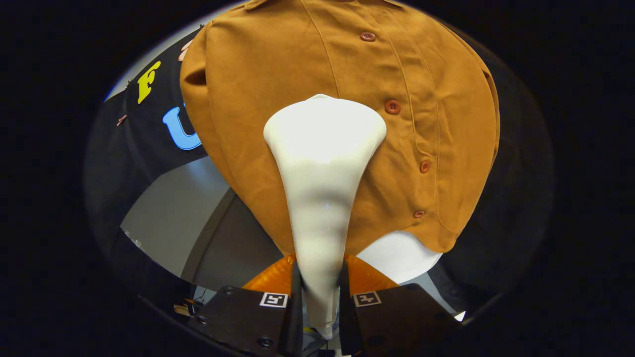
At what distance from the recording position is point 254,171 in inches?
6.27

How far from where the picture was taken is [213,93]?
0.125m

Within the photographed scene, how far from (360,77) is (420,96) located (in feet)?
0.225

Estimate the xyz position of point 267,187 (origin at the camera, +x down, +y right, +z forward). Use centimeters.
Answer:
(0.3, -5.7, 16.6)

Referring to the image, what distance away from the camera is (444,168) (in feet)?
0.523

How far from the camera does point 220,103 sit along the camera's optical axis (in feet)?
0.429

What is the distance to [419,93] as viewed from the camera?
0.119 metres

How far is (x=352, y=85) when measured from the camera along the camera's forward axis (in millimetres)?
119

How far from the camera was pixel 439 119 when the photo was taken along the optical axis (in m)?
0.132

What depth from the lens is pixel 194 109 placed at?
133 millimetres

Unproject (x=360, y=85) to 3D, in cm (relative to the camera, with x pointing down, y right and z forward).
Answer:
(-10.5, 3.6, 11.9)

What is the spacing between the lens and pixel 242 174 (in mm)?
160

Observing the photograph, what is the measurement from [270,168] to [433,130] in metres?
0.186

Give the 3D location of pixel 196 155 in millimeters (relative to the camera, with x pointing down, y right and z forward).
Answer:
(-185, -686, 691)
